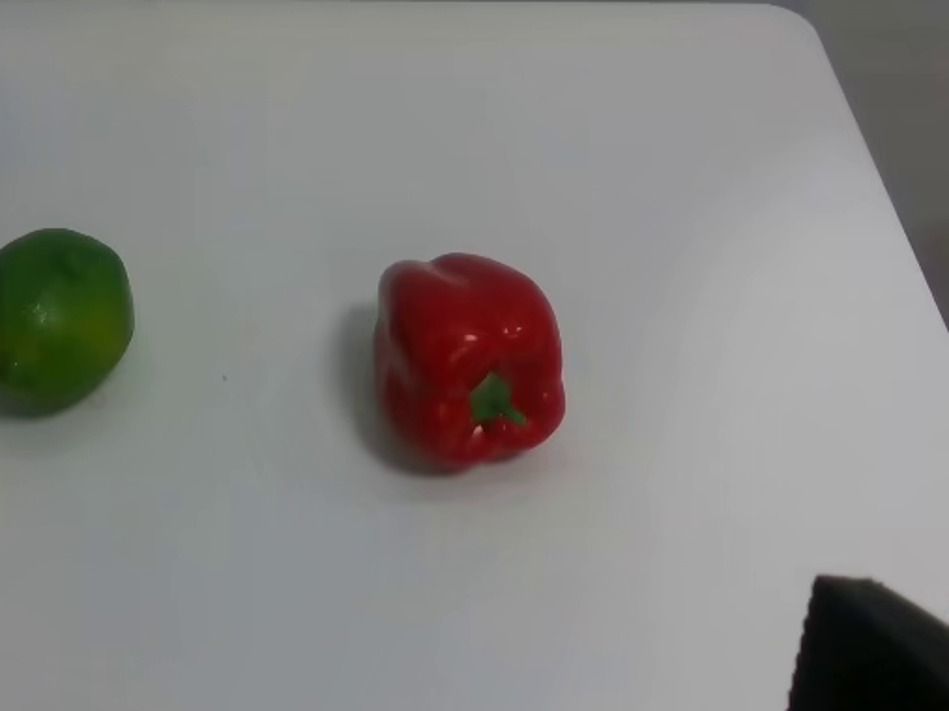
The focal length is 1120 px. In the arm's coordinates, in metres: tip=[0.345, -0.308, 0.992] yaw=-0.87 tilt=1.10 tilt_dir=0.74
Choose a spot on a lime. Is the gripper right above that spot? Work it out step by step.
Lime: at (43, 317)
Going straight down, the gripper lands: below the image
Gap right in the image ≈ -0.136 m
Gap up in the image ≈ 0.254 m
Image right, in the arm's axes = (cos(yaw), sin(yaw)) = (cos(-0.87), sin(-0.87)) = (0.645, -0.764)
Image up, in the arm's axes = (-sin(yaw), cos(yaw)) = (0.764, 0.645)
Move = gap right × image right + gap up × image up = -0.136 × (0.645, -0.764) + 0.254 × (0.764, 0.645) = (0.106, 0.268) m
Target = tip + move = (0.345, -0.308) + (0.106, 0.268) = (0.451, -0.040) m
Length of the move = √(0.106² + 0.268²) = 0.288 m
Lined up (within 0.02 m)? 0.288 ≥ 0.02, so no
